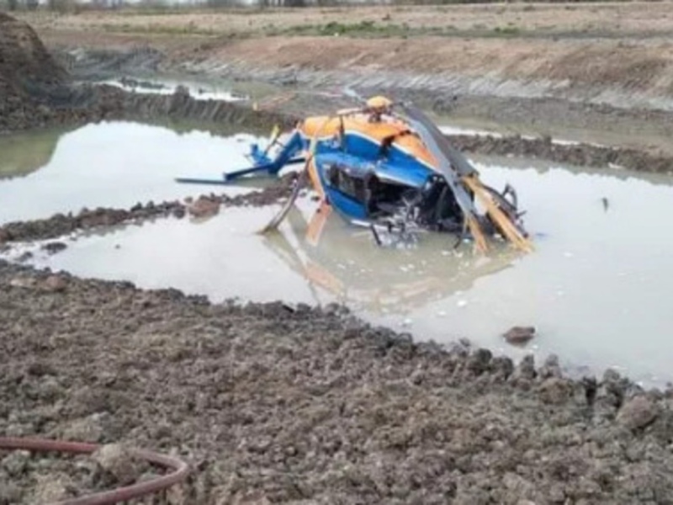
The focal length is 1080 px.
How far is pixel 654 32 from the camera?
104ft

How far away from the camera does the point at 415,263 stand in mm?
12852

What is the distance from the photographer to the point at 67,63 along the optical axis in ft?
132

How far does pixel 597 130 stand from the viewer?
2244 cm

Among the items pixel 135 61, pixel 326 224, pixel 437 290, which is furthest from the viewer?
pixel 135 61

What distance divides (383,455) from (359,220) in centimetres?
780

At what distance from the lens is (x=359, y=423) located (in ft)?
24.0

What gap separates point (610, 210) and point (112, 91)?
17764mm

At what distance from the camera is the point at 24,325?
9781mm

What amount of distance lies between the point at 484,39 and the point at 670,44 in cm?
654

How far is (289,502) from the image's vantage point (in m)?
6.04

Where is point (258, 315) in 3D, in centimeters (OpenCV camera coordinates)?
(-75, 61, 1048)

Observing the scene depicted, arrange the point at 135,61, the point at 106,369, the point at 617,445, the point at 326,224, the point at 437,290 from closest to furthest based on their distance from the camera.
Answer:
the point at 617,445 → the point at 106,369 → the point at 437,290 → the point at 326,224 → the point at 135,61

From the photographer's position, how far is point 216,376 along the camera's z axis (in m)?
8.30

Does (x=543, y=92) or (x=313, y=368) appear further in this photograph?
(x=543, y=92)

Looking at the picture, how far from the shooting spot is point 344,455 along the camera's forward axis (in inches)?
269

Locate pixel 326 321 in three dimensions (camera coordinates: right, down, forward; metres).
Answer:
(-0.09, 0.66, 10.48)

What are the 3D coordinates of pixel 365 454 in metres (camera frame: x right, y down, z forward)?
(0.18, 1.28, 6.85)

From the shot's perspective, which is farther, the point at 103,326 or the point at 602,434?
the point at 103,326

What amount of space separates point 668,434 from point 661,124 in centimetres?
1593

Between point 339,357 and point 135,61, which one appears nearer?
point 339,357

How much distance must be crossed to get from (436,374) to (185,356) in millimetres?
2056

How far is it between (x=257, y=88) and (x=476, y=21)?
10476mm
